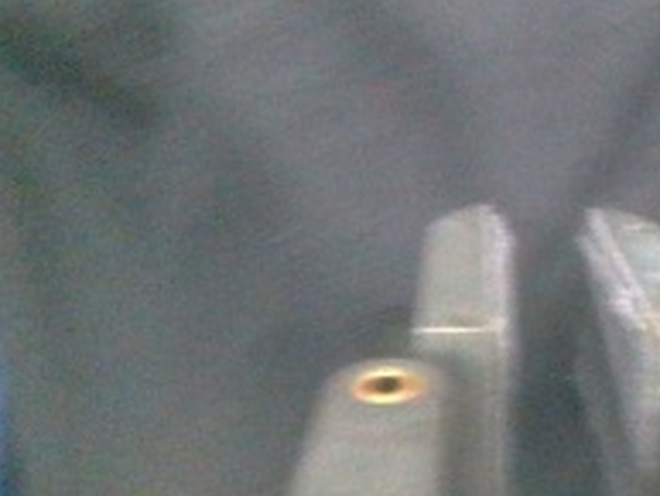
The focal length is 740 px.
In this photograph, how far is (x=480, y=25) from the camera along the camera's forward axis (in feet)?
0.527

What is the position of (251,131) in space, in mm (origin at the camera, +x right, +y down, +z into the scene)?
(-16, -26, 168)

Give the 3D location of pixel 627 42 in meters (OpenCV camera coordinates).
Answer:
(0.064, -0.045, 0.151)

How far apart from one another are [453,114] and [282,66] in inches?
1.65

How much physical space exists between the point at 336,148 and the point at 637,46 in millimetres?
69

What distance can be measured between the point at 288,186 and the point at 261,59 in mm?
34

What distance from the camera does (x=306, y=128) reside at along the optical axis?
165 millimetres

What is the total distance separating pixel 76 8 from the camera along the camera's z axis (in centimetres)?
19.2

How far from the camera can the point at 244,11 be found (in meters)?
0.178

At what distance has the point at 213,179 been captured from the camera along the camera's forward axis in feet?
0.553

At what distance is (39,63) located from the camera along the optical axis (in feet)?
0.648

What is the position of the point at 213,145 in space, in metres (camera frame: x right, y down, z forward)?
(-0.025, -0.023, 0.171)

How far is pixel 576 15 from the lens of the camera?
0.156 metres

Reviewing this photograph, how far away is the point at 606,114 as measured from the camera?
14.6 cm

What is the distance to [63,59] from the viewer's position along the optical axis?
7.66 inches

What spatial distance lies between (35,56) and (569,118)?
132 millimetres

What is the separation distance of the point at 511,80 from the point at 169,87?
0.260 ft
